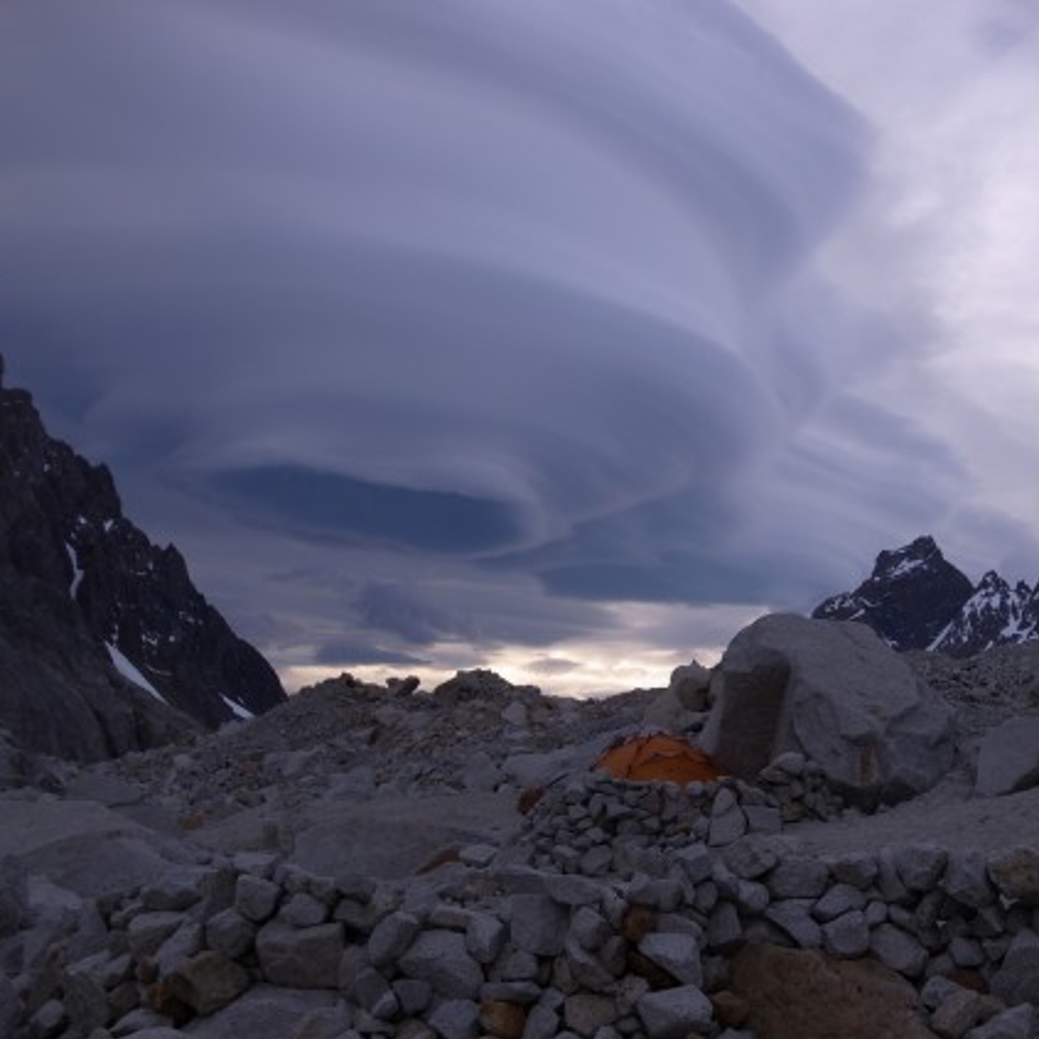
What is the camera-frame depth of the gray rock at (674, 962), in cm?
632.8
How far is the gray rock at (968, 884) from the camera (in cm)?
652.0
